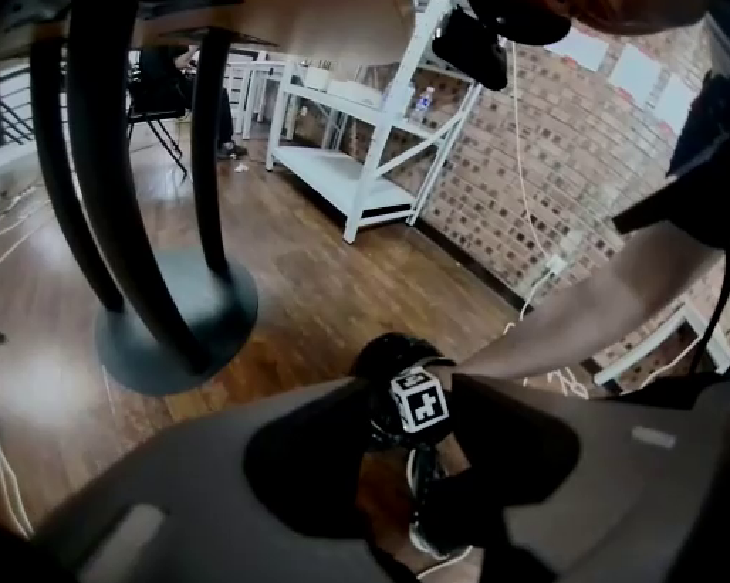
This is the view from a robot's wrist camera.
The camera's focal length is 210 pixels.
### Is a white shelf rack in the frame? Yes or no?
yes

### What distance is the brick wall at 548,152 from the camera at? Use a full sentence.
Seen from the camera, the brick wall at 548,152 lies at a depth of 67.1 cm.

